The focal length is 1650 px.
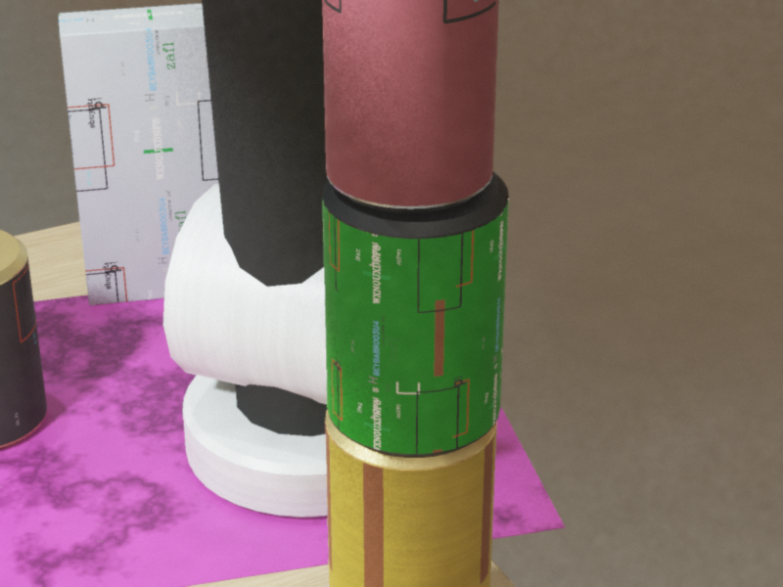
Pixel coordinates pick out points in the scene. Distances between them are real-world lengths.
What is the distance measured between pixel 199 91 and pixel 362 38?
1.400ft

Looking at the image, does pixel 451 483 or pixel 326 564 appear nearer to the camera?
pixel 451 483

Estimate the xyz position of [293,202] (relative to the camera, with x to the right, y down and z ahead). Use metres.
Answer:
(-0.048, -0.045, 0.807)

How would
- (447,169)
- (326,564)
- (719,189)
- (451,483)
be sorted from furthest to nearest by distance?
(719,189) → (326,564) → (451,483) → (447,169)

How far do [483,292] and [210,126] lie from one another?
41.4 cm

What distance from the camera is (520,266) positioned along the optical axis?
250.4 centimetres

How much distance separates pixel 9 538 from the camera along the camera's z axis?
86.5cm

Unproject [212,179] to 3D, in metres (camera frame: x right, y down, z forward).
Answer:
(-0.112, -0.072, 1.041)

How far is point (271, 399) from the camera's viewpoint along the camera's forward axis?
2.877 ft

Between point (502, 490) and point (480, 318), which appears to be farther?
point (502, 490)

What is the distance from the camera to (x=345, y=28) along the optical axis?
60.2cm

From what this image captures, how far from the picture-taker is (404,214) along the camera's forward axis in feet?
2.073

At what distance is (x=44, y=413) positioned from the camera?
3.124 ft

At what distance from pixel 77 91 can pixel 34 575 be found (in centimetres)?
30.7

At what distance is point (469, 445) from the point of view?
2.270 feet

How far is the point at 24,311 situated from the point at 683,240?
179.5cm

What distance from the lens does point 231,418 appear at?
89.9 centimetres
